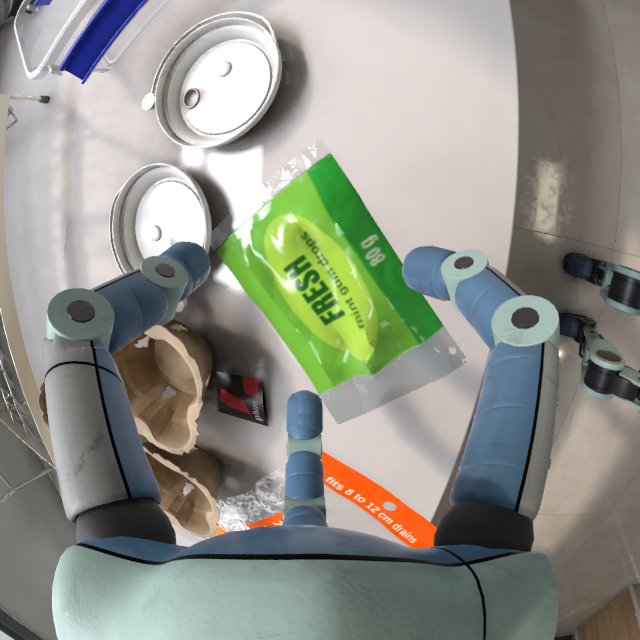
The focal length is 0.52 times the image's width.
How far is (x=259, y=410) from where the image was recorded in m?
0.238

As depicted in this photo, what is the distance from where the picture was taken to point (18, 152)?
0.248 m

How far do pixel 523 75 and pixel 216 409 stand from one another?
1162 mm

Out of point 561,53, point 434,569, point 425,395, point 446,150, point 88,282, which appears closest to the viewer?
point 434,569

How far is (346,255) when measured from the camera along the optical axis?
0.177m

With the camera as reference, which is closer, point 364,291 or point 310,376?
point 364,291

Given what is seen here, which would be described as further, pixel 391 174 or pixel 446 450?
pixel 446 450

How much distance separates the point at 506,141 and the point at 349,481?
0.847 ft

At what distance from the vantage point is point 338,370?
210 millimetres

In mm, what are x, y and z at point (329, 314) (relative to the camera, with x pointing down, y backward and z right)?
(-3, -200, 6)

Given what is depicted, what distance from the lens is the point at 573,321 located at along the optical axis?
0.824 metres

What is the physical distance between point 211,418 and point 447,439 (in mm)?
191

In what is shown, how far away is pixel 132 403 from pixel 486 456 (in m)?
0.267

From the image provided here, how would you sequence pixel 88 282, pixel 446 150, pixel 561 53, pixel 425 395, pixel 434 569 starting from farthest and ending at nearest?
pixel 561 53
pixel 88 282
pixel 425 395
pixel 446 150
pixel 434 569

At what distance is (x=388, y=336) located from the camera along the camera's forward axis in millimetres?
184

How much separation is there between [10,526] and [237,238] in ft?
2.630

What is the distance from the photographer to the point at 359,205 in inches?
6.93

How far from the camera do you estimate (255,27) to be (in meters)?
0.145

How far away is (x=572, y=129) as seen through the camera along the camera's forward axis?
0.685 meters

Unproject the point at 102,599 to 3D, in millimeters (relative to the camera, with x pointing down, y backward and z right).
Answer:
(35, -24, -27)

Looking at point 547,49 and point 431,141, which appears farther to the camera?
point 547,49

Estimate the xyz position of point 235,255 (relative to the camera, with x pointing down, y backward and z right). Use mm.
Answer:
(-41, -203, -54)

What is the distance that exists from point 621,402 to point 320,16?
4.842 ft
